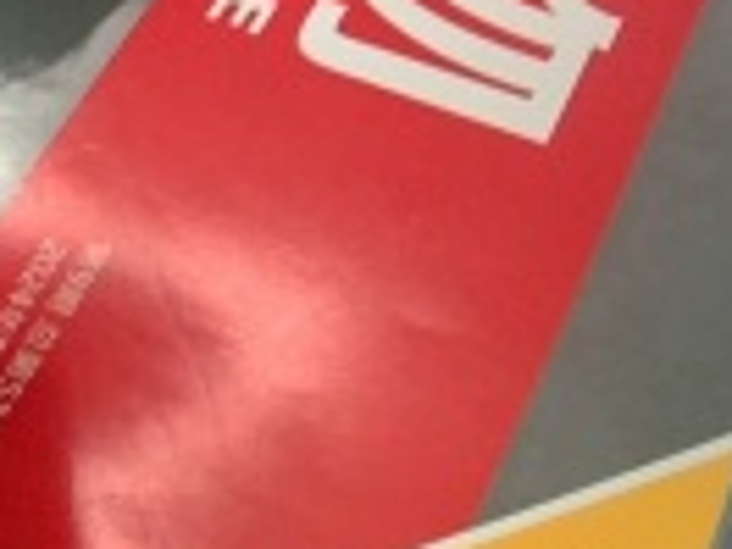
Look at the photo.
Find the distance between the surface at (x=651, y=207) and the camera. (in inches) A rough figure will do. 4 in
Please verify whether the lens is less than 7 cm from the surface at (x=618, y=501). no
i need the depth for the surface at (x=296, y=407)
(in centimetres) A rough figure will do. 10 cm
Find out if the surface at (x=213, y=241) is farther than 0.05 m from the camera yes
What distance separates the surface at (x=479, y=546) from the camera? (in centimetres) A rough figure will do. 9 cm
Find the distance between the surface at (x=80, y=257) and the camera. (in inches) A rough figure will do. 4 in
